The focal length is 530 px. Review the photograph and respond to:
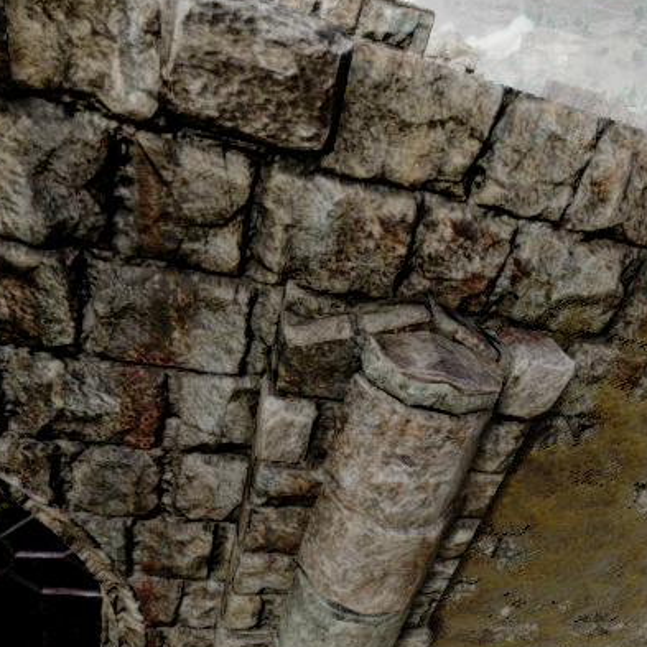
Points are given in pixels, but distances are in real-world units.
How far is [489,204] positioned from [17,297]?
1901 mm

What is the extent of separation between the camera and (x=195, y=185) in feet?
6.58

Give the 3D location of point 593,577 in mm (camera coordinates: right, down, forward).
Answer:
(1958, 1838, 3566)

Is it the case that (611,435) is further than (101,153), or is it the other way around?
(611,435)

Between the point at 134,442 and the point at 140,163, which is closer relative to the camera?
the point at 140,163

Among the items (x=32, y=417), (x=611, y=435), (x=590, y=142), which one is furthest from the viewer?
(x=611, y=435)

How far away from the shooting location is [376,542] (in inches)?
90.3

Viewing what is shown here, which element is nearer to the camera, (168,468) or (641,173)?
(641,173)

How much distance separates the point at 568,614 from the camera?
12.3ft

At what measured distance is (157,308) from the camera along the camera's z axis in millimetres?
2199

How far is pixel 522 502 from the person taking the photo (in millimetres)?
3065

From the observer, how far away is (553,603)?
368 cm

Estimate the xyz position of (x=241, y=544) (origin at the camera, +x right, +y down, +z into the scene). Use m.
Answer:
(-0.42, 1.13, 2.62)

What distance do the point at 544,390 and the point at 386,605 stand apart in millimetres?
1298

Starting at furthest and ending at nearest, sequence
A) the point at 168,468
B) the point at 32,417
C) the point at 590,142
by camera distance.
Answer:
the point at 168,468, the point at 32,417, the point at 590,142

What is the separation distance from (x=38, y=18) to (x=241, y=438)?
175 centimetres

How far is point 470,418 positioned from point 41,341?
1.77m

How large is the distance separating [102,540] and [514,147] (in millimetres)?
2726

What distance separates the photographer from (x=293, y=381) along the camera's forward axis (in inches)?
85.9

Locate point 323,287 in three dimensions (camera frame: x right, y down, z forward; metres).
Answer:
(0.00, -0.14, 2.26)

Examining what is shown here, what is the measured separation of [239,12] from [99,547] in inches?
99.9

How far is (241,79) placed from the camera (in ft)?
6.02

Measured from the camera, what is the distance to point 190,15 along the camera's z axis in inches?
68.6
